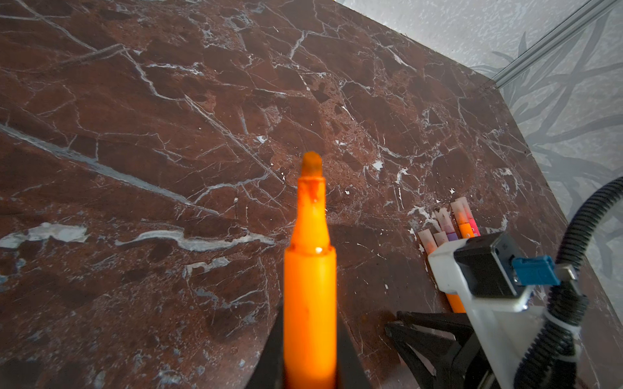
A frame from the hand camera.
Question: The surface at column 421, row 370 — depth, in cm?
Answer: about 19.8 cm

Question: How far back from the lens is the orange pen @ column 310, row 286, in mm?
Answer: about 57 mm

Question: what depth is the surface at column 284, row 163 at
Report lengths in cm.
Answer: about 26.1 cm

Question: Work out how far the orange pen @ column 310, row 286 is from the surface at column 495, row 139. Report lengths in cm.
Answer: about 67.3 cm

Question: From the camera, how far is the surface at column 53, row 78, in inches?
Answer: about 7.7 in

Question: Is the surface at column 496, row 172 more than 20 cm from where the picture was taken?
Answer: yes

